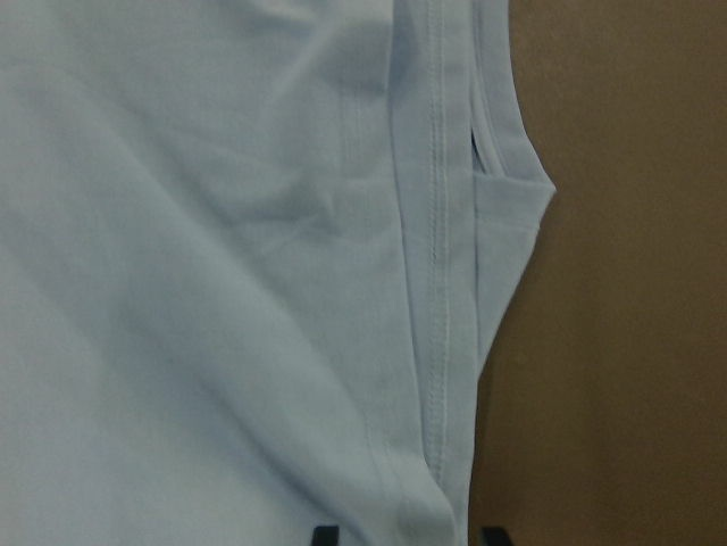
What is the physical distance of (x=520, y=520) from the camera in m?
0.20

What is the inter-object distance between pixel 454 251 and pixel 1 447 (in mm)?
186

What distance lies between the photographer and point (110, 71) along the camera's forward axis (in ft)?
0.75

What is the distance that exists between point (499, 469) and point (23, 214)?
214 mm

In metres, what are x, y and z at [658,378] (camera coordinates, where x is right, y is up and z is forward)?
(0.118, -0.043, 0.211)

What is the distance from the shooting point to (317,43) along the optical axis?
22.8 cm

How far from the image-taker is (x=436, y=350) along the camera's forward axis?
0.683 ft

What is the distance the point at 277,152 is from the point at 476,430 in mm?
138

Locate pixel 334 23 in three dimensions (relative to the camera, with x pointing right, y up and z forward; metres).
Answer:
(-0.013, 0.107, 0.227)

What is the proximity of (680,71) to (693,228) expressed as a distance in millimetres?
76

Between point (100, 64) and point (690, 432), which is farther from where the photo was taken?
point (100, 64)

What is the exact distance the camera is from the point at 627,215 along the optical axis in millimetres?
225

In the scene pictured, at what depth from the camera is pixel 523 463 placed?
202 mm

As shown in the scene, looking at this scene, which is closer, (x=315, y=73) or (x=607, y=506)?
(x=607, y=506)

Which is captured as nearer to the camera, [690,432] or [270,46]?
[690,432]

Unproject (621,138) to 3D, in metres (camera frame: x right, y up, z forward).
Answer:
(0.114, 0.059, 0.233)

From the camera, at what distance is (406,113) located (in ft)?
0.74

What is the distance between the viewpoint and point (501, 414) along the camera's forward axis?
20.5cm

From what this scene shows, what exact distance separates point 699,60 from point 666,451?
0.18 m

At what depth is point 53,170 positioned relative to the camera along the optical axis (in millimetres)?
217

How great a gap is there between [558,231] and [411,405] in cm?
9.5
